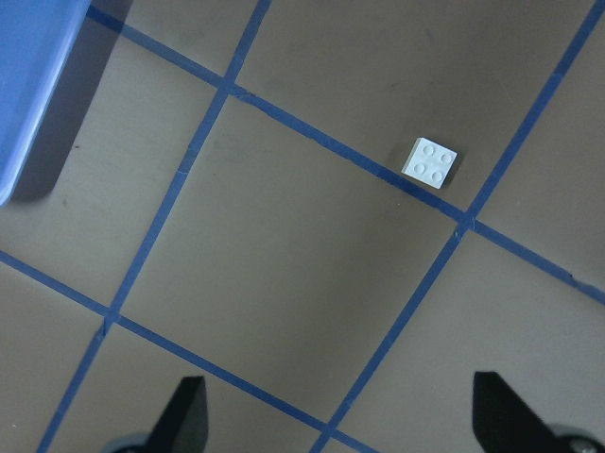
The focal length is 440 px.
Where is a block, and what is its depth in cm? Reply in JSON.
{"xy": [429, 162], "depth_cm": 35.7}
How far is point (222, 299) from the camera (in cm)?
40.9
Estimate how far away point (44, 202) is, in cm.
40.0
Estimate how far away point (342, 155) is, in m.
0.378
